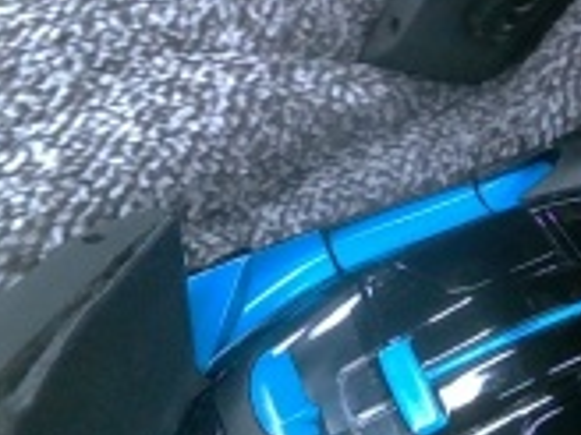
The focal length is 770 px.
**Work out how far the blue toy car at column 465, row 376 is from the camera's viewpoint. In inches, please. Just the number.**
3.4

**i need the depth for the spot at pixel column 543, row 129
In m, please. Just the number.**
0.114

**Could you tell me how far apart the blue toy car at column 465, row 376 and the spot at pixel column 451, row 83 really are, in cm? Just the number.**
5.2

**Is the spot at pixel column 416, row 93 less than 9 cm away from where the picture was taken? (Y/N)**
N

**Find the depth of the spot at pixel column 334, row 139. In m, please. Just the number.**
0.117

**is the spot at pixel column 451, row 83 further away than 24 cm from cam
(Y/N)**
N

